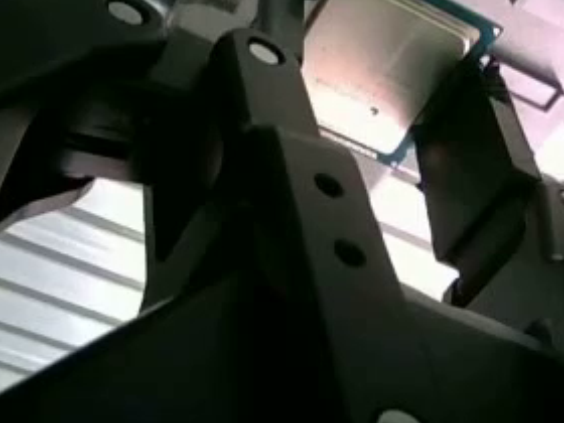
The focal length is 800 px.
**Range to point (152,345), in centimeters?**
About 7.4 centimeters.

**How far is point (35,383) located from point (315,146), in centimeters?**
About 4.2 centimeters.

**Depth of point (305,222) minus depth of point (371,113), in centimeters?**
About -6.9 centimeters.

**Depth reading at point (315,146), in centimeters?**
About 9.4 centimeters.

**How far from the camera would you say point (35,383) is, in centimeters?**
About 6.7 centimeters.

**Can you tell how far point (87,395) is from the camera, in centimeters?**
About 6.7 centimeters.

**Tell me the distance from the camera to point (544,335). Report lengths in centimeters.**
About 9.7 centimeters.

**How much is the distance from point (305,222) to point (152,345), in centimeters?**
About 2.0 centimeters.

